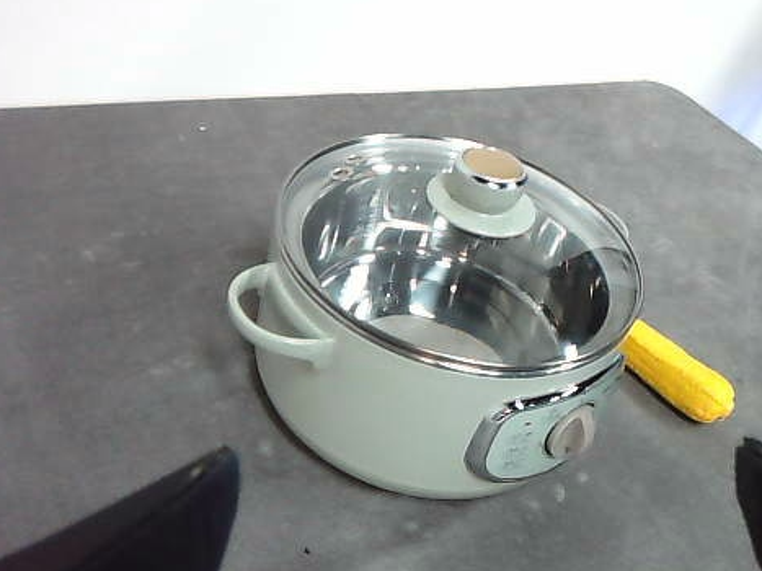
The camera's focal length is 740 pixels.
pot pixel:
(429, 398)
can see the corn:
Yes.
